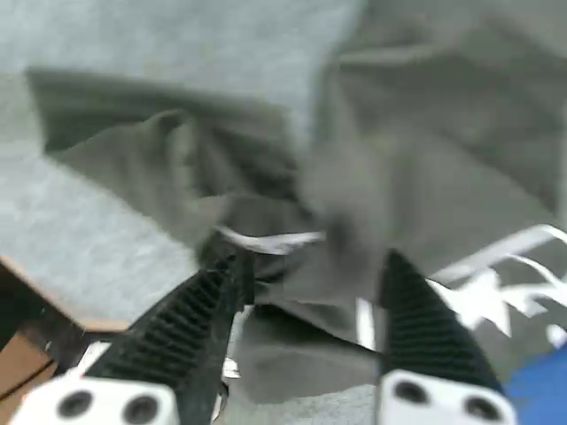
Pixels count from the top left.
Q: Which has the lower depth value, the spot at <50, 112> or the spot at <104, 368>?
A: spot at <104, 368>
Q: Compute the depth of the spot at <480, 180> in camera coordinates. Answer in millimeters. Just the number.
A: 181
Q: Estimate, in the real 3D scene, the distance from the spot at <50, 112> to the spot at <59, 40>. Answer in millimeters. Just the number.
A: 34
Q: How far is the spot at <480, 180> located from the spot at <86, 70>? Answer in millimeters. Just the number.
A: 181
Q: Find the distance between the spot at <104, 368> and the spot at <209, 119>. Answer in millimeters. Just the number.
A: 122
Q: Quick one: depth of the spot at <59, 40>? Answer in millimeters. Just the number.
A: 170
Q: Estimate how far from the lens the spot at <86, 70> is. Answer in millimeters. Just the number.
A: 176
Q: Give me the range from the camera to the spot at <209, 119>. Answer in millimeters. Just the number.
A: 181
